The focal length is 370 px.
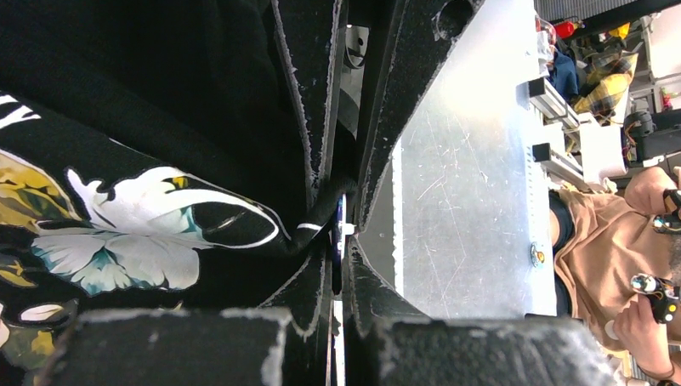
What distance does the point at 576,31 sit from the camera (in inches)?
140.42

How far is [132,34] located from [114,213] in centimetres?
10.6

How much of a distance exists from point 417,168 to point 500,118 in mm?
243

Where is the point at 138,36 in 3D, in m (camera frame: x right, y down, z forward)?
(-0.091, -0.070, 0.165)

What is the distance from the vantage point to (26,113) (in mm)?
93

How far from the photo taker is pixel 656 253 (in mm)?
780

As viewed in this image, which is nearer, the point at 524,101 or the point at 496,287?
the point at 496,287

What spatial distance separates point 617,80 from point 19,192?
141.2 centimetres

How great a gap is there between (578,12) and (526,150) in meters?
3.839

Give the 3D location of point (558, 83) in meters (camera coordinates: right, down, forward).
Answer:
(0.684, -0.342, 1.140)

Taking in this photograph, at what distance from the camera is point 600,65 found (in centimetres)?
117.6

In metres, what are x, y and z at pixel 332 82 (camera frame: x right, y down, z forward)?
(-0.002, -0.030, 0.099)

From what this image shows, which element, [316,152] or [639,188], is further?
[639,188]

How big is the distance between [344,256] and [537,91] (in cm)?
62.2

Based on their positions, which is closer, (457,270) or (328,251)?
(328,251)

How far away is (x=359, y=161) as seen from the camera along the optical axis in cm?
11.9

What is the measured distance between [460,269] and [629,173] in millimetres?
655

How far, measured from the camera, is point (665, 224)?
2.479 feet

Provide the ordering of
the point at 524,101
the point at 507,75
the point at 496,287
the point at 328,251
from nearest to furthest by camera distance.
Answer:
1. the point at 328,251
2. the point at 496,287
3. the point at 507,75
4. the point at 524,101

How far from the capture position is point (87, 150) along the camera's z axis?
0.313 feet

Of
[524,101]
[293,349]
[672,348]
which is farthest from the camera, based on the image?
[672,348]

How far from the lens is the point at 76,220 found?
0.330 feet

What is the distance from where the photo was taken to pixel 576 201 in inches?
34.28
